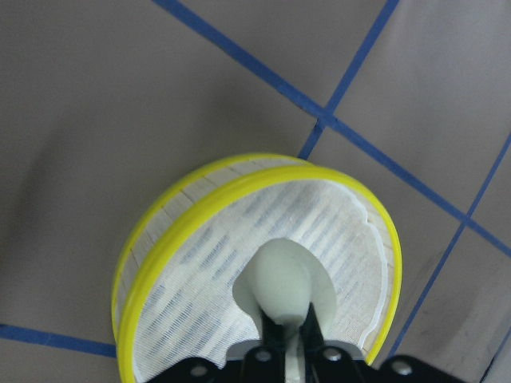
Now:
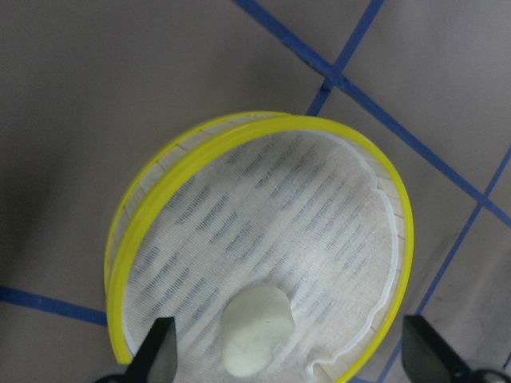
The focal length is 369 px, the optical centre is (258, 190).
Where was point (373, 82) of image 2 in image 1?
[362, 119]
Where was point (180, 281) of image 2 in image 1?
[185, 315]
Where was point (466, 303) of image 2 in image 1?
[451, 316]
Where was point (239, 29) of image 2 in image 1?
[238, 77]
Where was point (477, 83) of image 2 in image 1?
[459, 113]
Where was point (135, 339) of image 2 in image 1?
[142, 371]
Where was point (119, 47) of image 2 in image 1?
[125, 101]
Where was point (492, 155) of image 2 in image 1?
[474, 179]
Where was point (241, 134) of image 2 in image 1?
[243, 187]
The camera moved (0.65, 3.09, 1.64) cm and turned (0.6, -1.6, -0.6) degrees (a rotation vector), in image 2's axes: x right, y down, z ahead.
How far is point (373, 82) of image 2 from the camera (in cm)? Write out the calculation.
In image 1: (362, 119)
Lens distortion: small
With the camera's turn undone = (362, 119) rotated by (-0.6, 1.6, 0.6) degrees = (374, 124)
Parallax in y = 124 - 82 = 42 px
Pixels from centre = 124 - 190 = -66 px
Depth = (focal length × move down - pixels from centre × move ahead) / parallax = (369 × 3.09 - (-66) × 1.64) / 42 = (1140.21 - (-108.24)) / 42 = 1248.45 / 42 = 29.7 cm
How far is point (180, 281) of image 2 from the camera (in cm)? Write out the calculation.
In image 1: (185, 315)
Lens distortion: small
With the camera's turn undone = (185, 315) rotated by (-0.6, 1.6, 0.6) degrees = (194, 318)
Parallax in y = 318 - 281 = 37 px
Pixels from centre = 318 - 190 = 128 px
Depth = (focal length × move down - pixels from centre × move ahead) / parallax = (369 × 3.09 - 128 × 1.64) / 37 = (1140.21 - 209.92) / 37 = 930.29 / 37 = 25.1 cm
